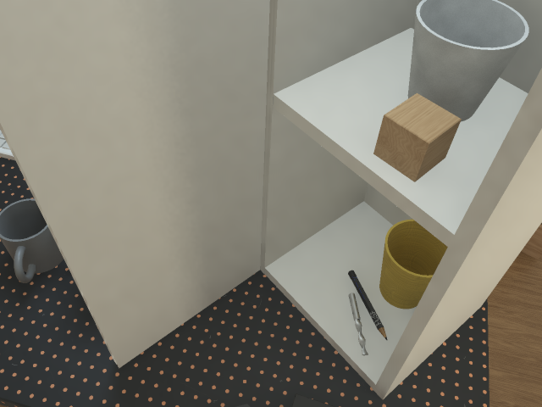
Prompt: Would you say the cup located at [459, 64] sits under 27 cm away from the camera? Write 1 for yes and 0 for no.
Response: 0

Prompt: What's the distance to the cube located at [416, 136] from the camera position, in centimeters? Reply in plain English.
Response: The depth of the cube located at [416, 136] is 38.0 cm.

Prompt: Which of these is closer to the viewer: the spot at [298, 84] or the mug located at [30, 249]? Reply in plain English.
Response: Of the two, the spot at [298, 84] and the mug located at [30, 249], the one nearest the camera is the spot at [298, 84].

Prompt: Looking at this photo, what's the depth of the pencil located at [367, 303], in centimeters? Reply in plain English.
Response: From the lens, the pencil located at [367, 303] is about 66.3 cm away.

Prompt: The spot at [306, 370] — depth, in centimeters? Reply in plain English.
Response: From where the picture was taken, the spot at [306, 370] is about 62.5 cm away.

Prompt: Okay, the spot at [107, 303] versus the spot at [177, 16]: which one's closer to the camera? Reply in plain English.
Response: The spot at [107, 303] and the spot at [177, 16] differ in depth, and the closer of them is the spot at [177, 16].

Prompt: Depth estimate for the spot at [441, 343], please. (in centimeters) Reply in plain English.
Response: The camera sees the spot at [441, 343] at a depth of 65.4 cm.

